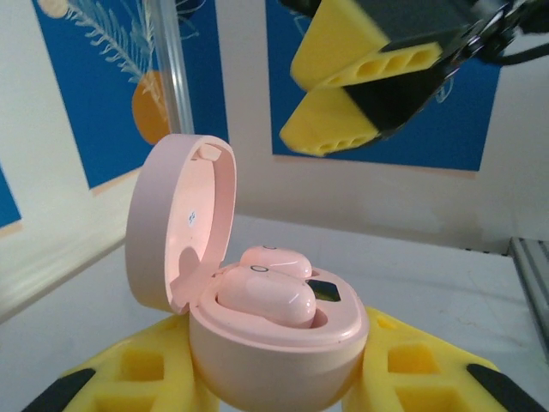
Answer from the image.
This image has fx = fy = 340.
<question>How far off is point [101, 269] from the pink charging case @ [274, 344]? No need to be exact.</question>
<answer>0.64 m</answer>
<question>How far off is point [202, 233] from point [383, 371]? No need to be exact.</question>
<answer>0.06 m</answer>
<question>How far off is point [359, 91] from point [385, 265]? No need to be exact.</question>
<answer>0.42 m</answer>
<question>How far off is point [449, 136] from point [482, 108]? No need to be exact.</question>
<answer>0.07 m</answer>
<question>Determine whether point [202, 233] is located at a distance greater than 0.06 m from the camera.</question>
<answer>yes</answer>
<question>Which of these two is further from the camera: the pink charging case @ [274, 344], point [449, 136]?</question>
<answer>point [449, 136]</answer>
